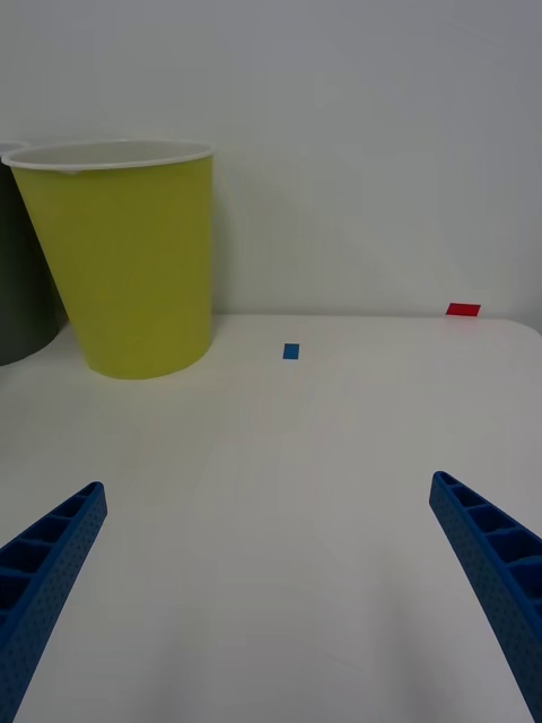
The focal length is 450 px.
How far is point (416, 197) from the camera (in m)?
0.521
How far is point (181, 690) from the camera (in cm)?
24.6
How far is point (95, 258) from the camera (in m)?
0.418
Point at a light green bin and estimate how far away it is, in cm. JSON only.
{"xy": [137, 264], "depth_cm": 42.5}
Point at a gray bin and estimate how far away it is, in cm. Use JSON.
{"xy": [25, 288], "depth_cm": 52.3}
